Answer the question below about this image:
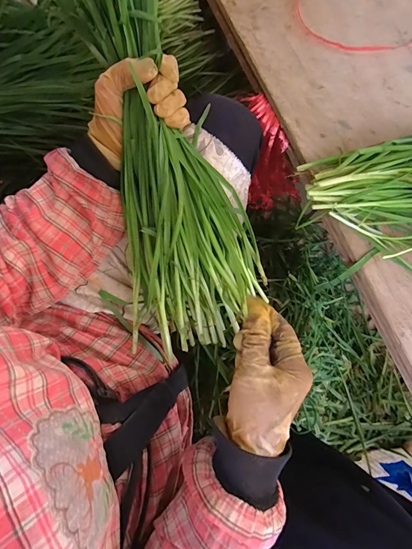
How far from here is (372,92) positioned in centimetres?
39.0

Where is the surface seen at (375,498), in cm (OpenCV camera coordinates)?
(17.1, 22.5, 32.7)

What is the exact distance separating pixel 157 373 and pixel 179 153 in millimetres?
238

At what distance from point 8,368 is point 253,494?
0.660 feet

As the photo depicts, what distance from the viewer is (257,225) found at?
2.447ft

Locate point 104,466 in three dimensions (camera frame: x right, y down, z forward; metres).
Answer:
(-0.088, 0.163, 0.273)

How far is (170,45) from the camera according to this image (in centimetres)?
51.2

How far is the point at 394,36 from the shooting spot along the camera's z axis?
1.313 feet

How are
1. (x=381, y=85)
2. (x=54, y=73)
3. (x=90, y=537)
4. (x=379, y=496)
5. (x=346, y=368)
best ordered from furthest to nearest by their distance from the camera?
(x=346, y=368)
(x=54, y=73)
(x=381, y=85)
(x=379, y=496)
(x=90, y=537)

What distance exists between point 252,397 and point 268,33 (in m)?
0.451

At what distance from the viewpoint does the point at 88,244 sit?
1.052 feet

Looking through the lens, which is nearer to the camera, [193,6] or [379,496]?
[379,496]

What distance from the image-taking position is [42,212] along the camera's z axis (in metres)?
0.294

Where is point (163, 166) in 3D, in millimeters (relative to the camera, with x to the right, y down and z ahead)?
(-40, -102, 282)

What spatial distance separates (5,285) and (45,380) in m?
0.100

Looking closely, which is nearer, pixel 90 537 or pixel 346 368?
pixel 90 537

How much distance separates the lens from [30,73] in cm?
45.7

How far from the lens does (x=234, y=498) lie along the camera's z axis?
237 mm

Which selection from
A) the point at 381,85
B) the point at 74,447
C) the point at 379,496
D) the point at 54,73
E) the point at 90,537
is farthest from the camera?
the point at 54,73

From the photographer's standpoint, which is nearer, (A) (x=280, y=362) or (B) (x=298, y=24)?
(A) (x=280, y=362)

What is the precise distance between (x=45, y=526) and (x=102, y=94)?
33.2 centimetres

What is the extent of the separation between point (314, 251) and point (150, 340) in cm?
51.2

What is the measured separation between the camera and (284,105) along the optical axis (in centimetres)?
38.0
